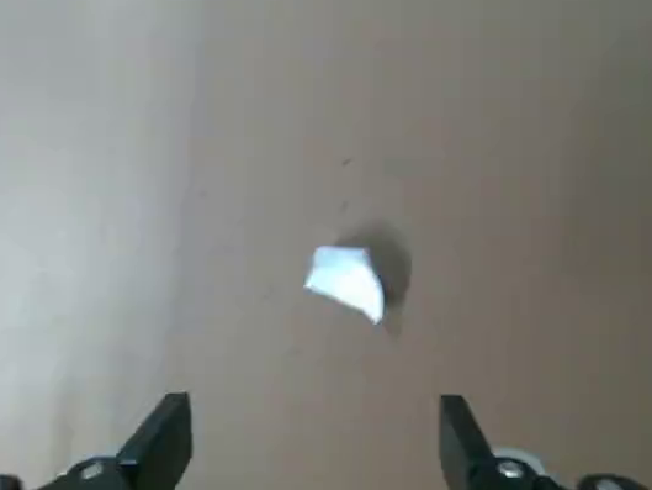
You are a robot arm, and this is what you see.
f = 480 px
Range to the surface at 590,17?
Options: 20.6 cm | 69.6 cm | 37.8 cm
37.8 cm
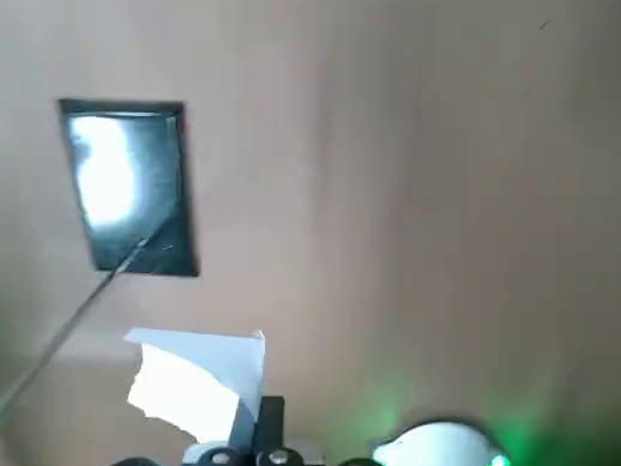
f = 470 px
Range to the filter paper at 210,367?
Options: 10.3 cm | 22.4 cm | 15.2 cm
15.2 cm
